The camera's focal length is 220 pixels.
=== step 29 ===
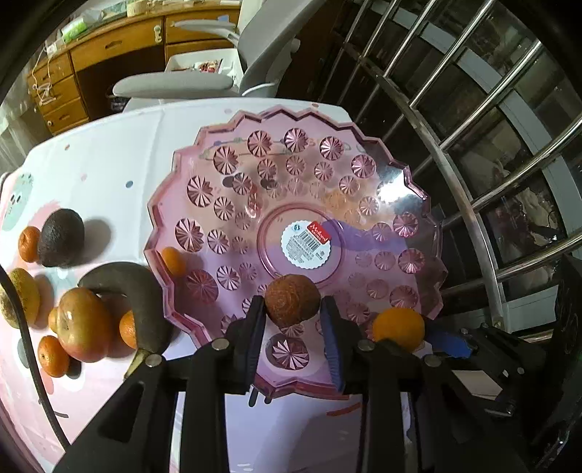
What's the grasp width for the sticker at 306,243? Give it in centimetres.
5.4 cm
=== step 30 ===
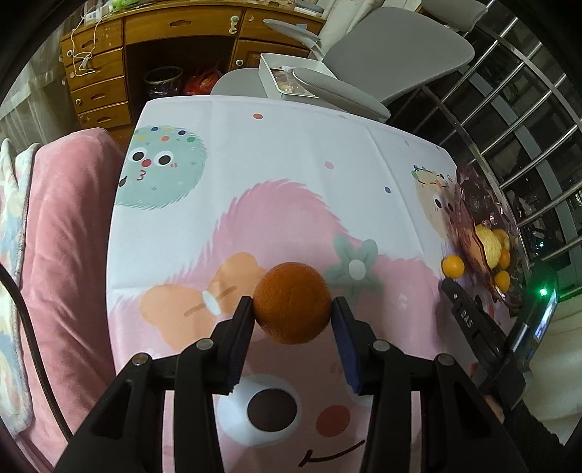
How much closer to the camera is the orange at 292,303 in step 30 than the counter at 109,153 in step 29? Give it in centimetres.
11.5 cm
